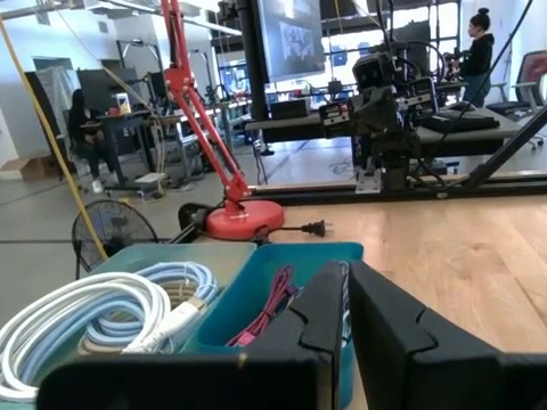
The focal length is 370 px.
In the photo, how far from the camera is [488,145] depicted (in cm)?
93.7

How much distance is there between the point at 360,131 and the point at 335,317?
1.693ft

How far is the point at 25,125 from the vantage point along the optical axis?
5.42 metres

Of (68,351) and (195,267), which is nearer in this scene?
(68,351)

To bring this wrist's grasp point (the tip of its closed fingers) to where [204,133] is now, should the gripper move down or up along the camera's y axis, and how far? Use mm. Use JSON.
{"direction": "up", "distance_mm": 149}

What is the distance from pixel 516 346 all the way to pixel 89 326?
0.39 metres

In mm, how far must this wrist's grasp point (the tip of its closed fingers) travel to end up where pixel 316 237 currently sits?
503

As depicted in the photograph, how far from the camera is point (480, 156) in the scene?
959 millimetres

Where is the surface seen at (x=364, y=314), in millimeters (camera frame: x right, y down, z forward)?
(21, 26, 85)

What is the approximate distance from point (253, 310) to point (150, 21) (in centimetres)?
566.6

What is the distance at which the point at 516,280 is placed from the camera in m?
0.40

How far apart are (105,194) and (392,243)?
172.08 inches

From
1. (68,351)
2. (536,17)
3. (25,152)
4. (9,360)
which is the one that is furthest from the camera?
(25,152)

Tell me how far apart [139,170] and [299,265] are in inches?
183.19

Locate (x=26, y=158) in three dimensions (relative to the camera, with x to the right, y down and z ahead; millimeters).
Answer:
(-3363, -631, 5349)

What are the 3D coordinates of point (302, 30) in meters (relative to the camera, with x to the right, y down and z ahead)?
(0.106, -0.630, 1.327)

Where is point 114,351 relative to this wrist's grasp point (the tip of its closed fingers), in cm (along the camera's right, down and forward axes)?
(-15.8, 10.7, 22.4)

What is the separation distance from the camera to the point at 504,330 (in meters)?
0.33

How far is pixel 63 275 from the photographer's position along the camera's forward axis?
2.50 m

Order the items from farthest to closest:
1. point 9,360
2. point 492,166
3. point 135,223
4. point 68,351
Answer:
point 135,223, point 492,166, point 68,351, point 9,360

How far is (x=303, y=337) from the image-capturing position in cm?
6.2

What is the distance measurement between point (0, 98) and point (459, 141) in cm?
590.6

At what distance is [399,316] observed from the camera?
0.07 m

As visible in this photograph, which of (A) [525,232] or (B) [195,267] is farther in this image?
(A) [525,232]

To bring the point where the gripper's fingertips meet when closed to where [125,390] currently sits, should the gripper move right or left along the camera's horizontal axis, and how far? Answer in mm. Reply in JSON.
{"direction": "left", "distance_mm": 35}

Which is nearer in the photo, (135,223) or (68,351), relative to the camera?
(68,351)

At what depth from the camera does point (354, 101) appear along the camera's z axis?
0.55 m
